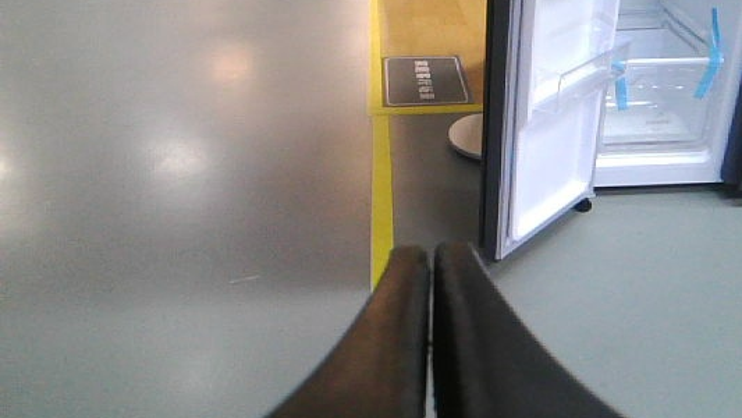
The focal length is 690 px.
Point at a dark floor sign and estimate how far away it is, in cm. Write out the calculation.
Pixel: (415, 81)
Edge pixels: (384, 81), (464, 80)
Size in pixels = √((464 − 384)² + (81 − 80)²) = 80 px
Actual size ≈ 28.3 cm
Distance from the camera = focal length × actual size / size in pixels = 690 × 28.3 / 80 = 244.1 cm
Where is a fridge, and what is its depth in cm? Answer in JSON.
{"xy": [627, 99], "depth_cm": 172.2}
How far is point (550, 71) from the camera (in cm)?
136.8
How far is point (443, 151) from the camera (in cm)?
198.9
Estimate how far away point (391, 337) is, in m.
0.086
